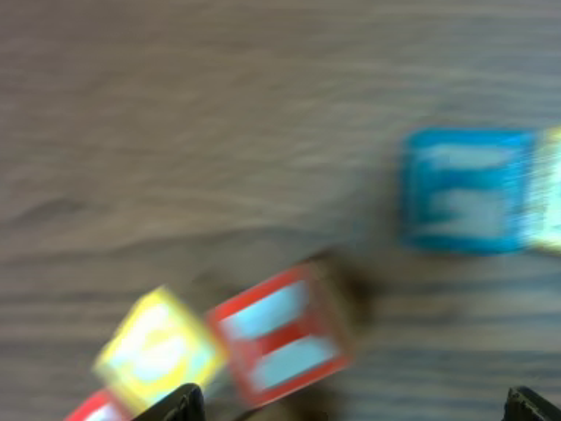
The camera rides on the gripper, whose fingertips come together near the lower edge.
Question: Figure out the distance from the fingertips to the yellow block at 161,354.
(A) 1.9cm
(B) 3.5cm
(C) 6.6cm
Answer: (C)

